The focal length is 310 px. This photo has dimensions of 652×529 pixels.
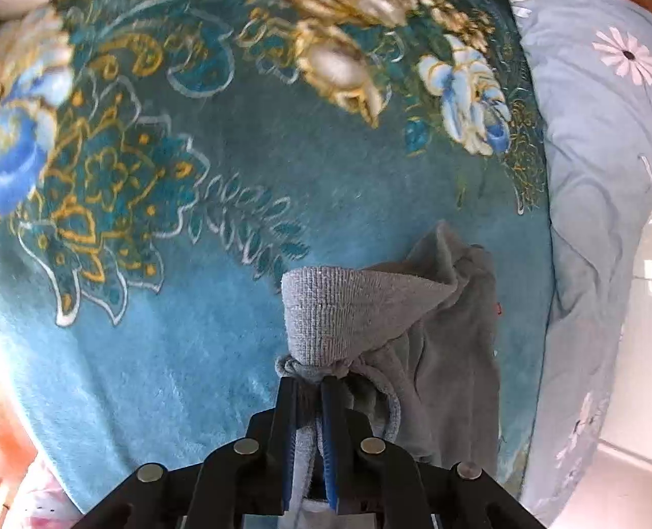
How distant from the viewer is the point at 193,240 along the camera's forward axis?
213mm

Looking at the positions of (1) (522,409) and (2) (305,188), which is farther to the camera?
(1) (522,409)

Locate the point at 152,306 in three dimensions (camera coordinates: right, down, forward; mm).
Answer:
(-125, 28, 200)

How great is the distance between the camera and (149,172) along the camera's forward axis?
194mm

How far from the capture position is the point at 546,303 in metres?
0.48

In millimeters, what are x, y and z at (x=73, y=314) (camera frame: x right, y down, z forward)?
(-182, 31, 170)

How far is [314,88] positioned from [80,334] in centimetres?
28.0

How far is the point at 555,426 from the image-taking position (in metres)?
0.47

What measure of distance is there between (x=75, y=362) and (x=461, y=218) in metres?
0.41

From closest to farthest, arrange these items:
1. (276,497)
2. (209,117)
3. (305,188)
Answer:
(276,497), (209,117), (305,188)

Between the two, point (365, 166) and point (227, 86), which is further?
point (365, 166)

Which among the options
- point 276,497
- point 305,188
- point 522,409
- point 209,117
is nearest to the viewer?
point 276,497

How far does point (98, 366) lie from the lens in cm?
17.9

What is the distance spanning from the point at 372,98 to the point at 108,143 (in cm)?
24.0

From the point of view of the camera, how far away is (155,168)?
7.70 inches

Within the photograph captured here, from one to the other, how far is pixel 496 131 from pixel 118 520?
51.8 cm

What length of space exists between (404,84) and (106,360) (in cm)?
38.9

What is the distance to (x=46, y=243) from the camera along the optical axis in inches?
6.23

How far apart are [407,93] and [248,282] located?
0.26 metres

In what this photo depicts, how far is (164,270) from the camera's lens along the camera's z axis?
203 mm

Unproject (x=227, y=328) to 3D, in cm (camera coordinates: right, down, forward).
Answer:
(-7.6, 4.8, 22.7)

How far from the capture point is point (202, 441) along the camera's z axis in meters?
0.22

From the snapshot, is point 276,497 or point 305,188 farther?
point 305,188
